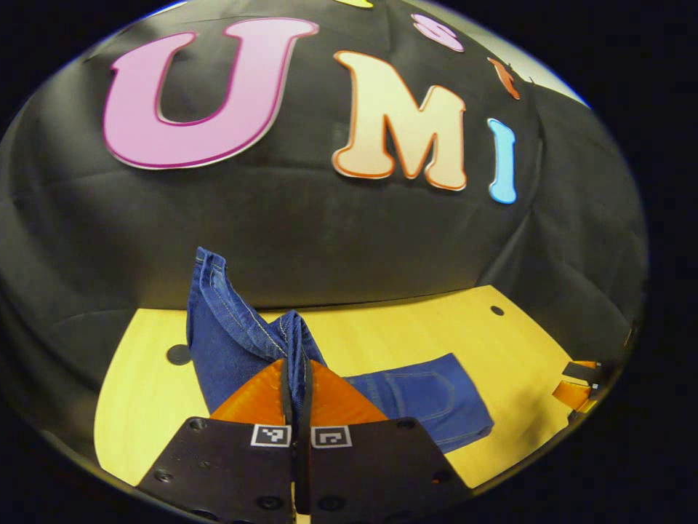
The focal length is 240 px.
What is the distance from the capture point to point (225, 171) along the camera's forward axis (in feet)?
0.878

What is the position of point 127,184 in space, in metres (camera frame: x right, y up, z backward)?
(-0.316, 0.138, -0.207)

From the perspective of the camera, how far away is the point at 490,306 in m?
0.626

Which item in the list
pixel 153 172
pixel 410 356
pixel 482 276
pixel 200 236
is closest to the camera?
pixel 153 172

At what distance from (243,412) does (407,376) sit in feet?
1.231

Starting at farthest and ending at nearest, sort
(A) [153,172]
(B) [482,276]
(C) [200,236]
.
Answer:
(B) [482,276]
(C) [200,236]
(A) [153,172]

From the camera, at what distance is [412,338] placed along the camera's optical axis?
0.474 m

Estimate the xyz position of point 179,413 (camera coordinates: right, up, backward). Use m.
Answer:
(-0.233, -0.257, -0.202)

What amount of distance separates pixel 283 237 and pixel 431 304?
44.2 centimetres

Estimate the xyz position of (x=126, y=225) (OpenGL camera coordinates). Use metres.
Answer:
(-0.347, 0.072, -0.238)

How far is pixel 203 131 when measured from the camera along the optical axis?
8.60 inches

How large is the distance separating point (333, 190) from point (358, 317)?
0.321m

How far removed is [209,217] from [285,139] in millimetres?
173

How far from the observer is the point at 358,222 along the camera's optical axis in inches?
15.86

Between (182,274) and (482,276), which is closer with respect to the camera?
(182,274)

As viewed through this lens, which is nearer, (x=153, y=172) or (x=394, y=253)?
(x=153, y=172)

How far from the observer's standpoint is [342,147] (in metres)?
0.310

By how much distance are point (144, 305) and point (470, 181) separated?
2.522 feet

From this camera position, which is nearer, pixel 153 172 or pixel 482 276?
pixel 153 172

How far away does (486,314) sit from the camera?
584 millimetres

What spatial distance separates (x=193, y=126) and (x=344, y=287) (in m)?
0.434

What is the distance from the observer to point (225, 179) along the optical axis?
0.275 metres

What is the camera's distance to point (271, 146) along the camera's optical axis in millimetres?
273
